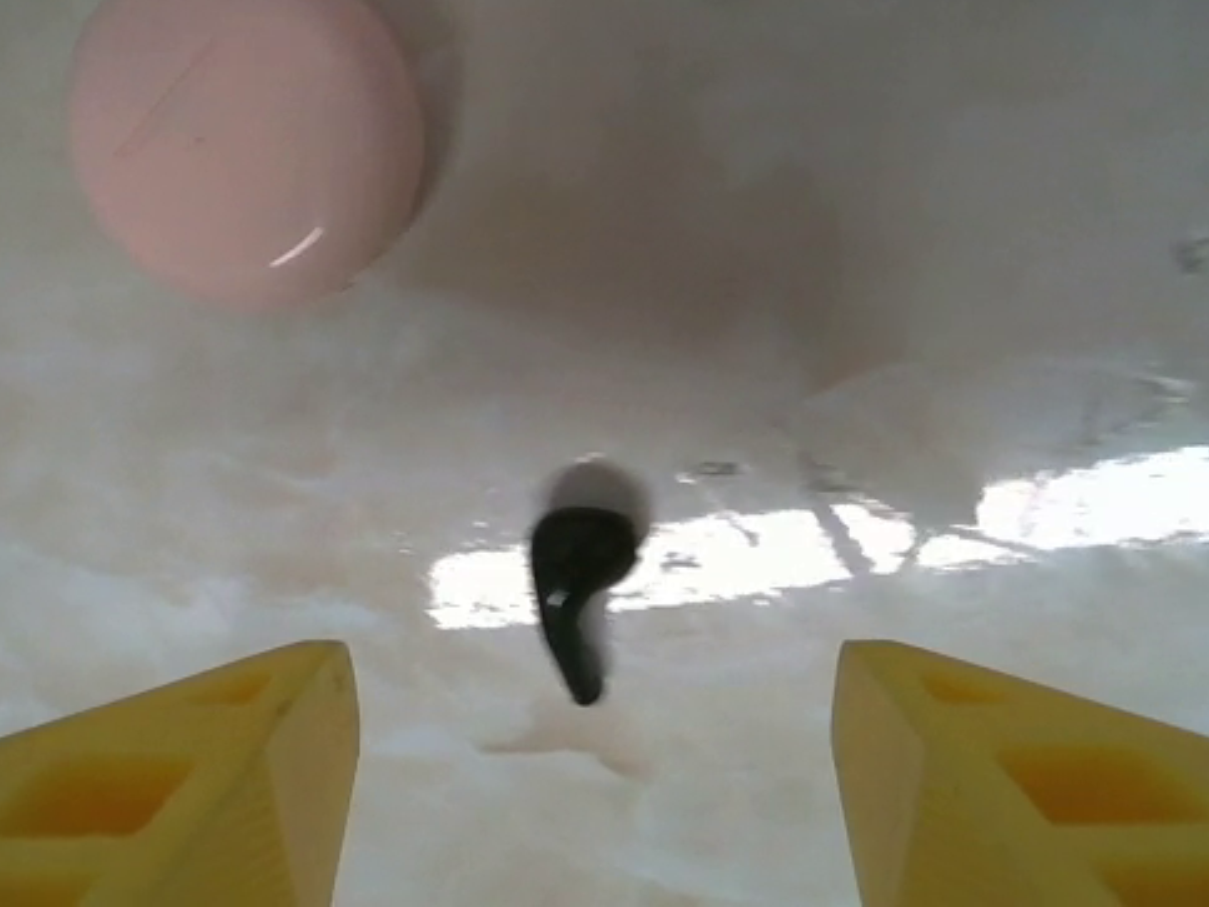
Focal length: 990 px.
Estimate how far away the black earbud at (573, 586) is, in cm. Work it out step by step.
Real size ≈ 3.0 cm
Edges: (553, 661), (607, 463)
Size in pixels = sqrt((607 - 553)^2 + (661 - 463)^2) = 205 px
Depth = focal length * real size / size in pixels = 990 * 3.0 / 205 = 14.5 cm
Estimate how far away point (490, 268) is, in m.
0.14
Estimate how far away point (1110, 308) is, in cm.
12.5
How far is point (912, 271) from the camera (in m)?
0.13
